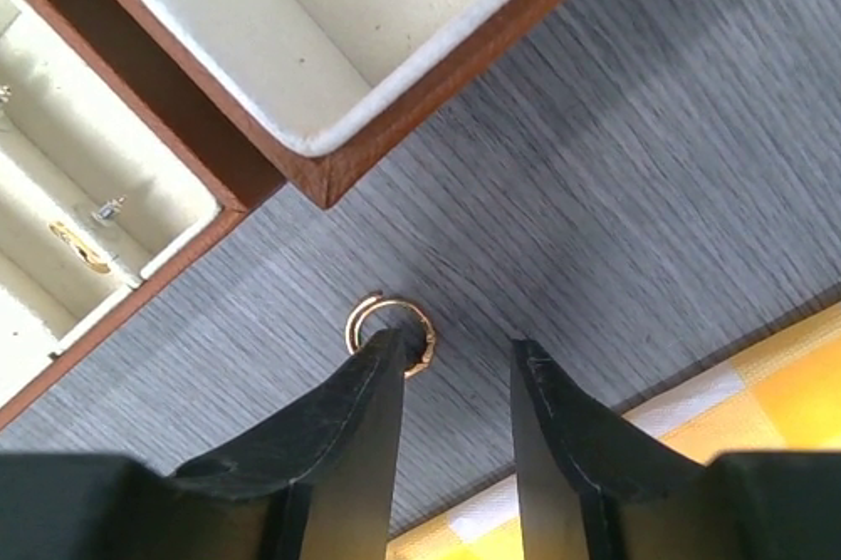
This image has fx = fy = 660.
the cream-lined tray at (x=57, y=203) L/R - Left
